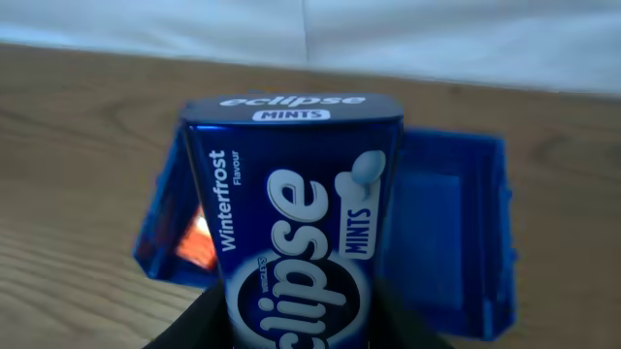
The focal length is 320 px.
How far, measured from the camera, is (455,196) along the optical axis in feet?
1.113

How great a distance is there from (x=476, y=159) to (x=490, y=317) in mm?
135

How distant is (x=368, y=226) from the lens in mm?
60

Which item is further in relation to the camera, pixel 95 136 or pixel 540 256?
pixel 95 136

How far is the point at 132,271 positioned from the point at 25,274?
4.58 inches

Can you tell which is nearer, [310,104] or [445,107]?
[310,104]

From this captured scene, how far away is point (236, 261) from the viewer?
0.206ft

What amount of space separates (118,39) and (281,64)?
0.225 metres

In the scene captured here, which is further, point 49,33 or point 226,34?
point 49,33

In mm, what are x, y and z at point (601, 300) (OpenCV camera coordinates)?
(280, 118, 303)

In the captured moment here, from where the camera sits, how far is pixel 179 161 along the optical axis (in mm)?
297

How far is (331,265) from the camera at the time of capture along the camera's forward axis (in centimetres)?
6.3

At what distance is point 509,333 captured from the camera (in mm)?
296

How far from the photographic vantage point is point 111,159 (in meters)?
0.386

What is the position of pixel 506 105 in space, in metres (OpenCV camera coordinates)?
(0.242, -0.089, 0.388)

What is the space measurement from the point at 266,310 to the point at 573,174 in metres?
0.418

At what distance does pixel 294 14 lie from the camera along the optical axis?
336 millimetres

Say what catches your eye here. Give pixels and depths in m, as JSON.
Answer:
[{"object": "blue tray", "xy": [456, 223], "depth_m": 0.329}, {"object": "blue mint tin", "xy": [290, 203], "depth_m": 0.058}]
